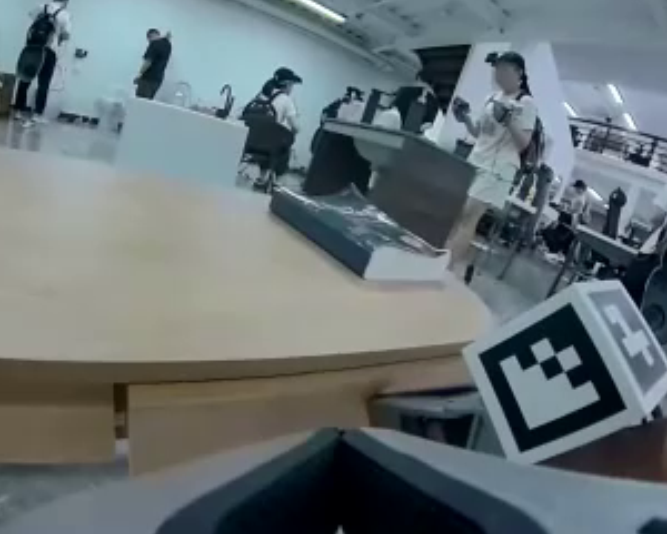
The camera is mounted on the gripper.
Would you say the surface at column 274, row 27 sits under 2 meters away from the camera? no
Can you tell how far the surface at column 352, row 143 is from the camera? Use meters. 1.87
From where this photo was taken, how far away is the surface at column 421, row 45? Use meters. 4.30
